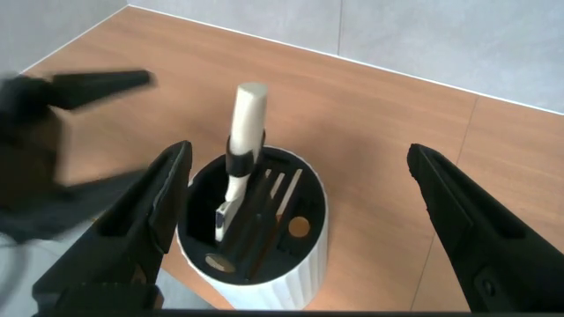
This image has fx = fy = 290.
Query: How far is pixel x=471, y=139 from where the picture was taken in inches?
Result: Roughly 21.6 inches from the viewpoint.
Query: Who is nearer to the camera, pixel x=370, y=55 or pixel x=411, y=298?
Result: Should be pixel x=411, y=298.
Query: Is pixel x=520, y=207 less than 9.1 inches away from where the picture was taken?
Result: no
